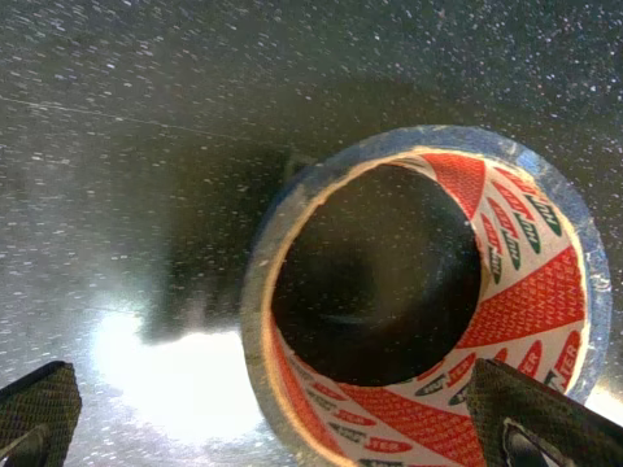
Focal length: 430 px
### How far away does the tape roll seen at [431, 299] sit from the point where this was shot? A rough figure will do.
~153 millimeters

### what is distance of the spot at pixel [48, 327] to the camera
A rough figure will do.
~143 millimeters

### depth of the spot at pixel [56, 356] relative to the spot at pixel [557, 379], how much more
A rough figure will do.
~34 millimeters

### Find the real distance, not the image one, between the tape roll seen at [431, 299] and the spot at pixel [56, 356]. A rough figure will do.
~135 millimeters

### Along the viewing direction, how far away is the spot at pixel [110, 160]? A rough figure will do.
~140 millimeters

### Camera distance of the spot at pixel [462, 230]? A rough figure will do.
~152 millimeters

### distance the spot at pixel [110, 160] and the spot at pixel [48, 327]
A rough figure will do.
~64 millimeters

